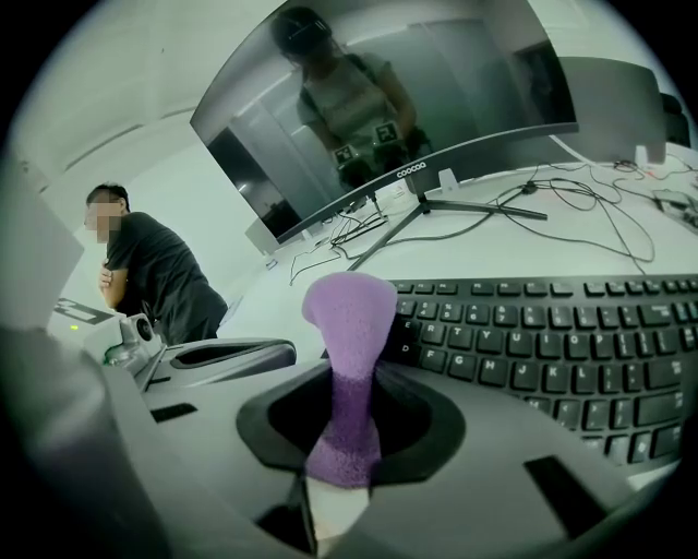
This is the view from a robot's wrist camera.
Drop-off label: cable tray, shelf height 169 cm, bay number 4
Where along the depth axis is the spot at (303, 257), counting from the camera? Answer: 22.7 in
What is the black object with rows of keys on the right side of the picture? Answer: A computer keyboard.
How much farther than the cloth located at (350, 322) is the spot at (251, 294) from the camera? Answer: 20.0 in
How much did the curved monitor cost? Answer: Can't tell from the photo.
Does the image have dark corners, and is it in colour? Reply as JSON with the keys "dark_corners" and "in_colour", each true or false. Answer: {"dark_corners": true, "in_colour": true}
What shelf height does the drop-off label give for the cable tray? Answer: The label gives a shelf height of 169 cm.
